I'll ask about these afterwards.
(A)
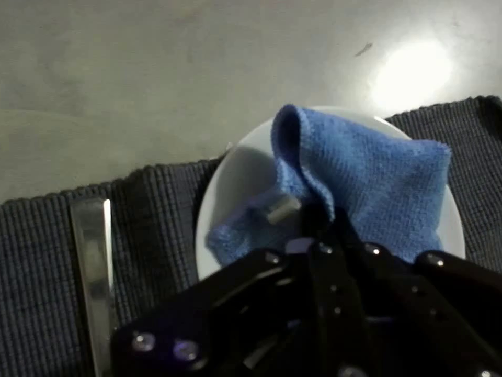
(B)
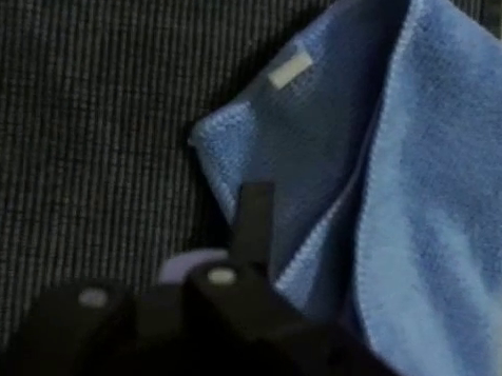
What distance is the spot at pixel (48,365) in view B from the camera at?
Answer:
0.10 metres.
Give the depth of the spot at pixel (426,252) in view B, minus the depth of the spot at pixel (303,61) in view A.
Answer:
0.07 metres.
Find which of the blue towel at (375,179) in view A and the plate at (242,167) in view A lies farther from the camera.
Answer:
The plate.
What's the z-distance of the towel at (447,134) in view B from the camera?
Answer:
0.28 metres.
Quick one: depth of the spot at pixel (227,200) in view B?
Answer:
0.28 metres.
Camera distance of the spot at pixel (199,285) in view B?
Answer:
0.12 metres.
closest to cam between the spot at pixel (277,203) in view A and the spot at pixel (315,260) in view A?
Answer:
The spot at pixel (315,260) in view A.
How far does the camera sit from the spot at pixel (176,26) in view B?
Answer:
0.28 metres.
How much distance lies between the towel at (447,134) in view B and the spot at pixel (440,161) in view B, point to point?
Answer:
0.01 metres.
